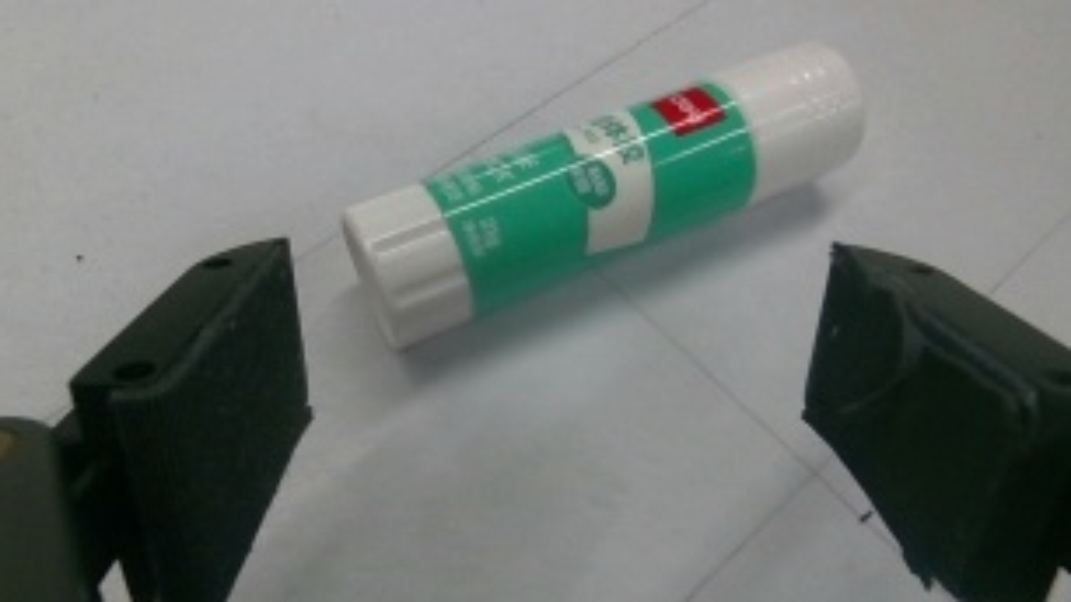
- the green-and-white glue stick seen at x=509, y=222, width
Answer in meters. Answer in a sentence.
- The true width of the green-and-white glue stick seen at x=509, y=222 is 0.022 m.
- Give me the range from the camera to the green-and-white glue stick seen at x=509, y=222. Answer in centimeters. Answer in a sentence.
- Relative to the camera, the green-and-white glue stick seen at x=509, y=222 sits at a depth of 12.5 cm.
